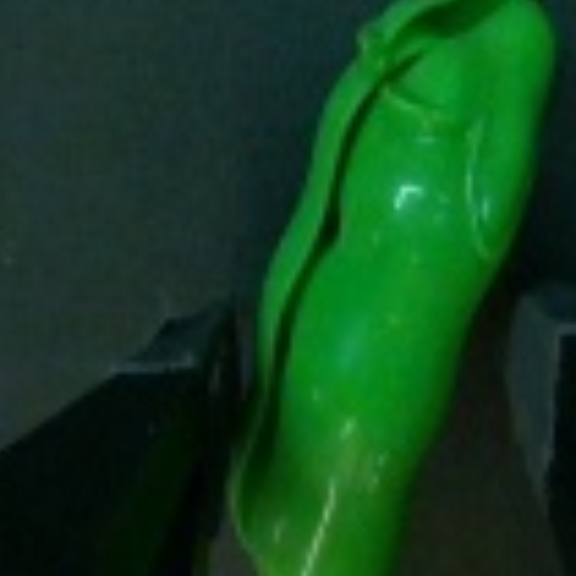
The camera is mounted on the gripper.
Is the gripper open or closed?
The gripper is open, with its fingers apart.
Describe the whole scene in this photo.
A glossy, elongated object with a dark slit along one side fills much of the view, leaning diagonally against a plain dark background. Dark gripper fingers come in from the left and right edges. The image is dim and slightly blurry, with bright highlights on the shiny surface.
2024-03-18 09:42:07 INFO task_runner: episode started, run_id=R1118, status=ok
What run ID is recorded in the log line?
The run ID is R1118.
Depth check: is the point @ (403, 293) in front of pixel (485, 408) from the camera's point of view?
Yes
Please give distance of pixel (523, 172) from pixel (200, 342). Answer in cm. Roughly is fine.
5 cm
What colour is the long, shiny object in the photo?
It is bright green.
